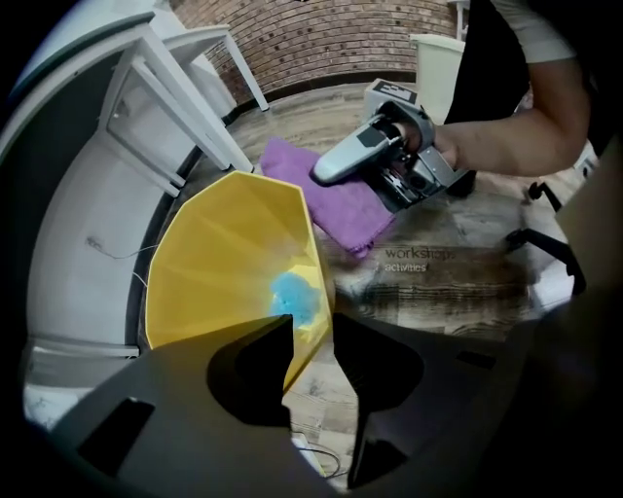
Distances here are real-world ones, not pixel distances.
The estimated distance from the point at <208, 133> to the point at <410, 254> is 75 cm.
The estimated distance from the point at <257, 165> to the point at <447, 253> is 78 cm.
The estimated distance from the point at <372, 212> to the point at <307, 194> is 6 cm.
